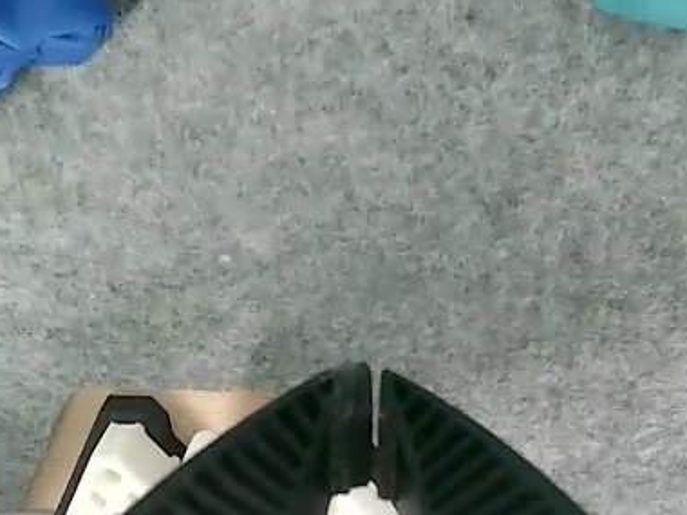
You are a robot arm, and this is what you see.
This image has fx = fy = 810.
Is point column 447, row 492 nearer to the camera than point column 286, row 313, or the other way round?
point column 447, row 492

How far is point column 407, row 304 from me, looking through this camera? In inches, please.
8.4

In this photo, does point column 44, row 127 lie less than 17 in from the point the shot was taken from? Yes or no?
Yes

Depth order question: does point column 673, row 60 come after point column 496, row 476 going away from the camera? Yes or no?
Yes

